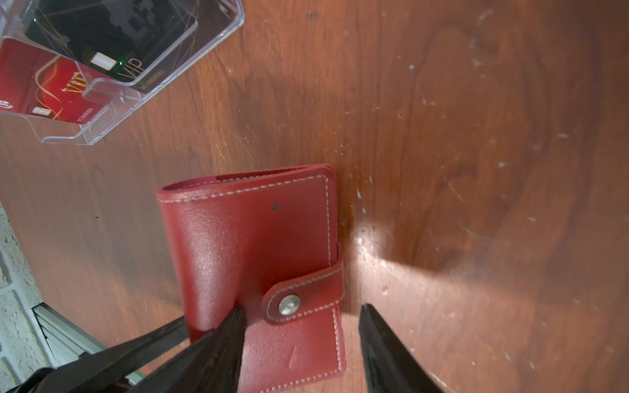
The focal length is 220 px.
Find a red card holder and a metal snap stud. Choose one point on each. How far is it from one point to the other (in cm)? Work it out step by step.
Red card holder: at (250, 225), depth ≈ 8.6 cm
Metal snap stud: at (291, 302), depth ≈ 9.4 cm
Difference in the image plane ≈ 3.5 cm
Depth difference = 9.4 - 8.6 = 0.8 cm
Total distance = √(difference in the image plane² + depth difference²) = √(3.5² + 0.8²) = 3.6 cm
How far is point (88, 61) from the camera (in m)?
0.124
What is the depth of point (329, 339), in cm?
10.7
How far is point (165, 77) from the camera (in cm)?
14.2
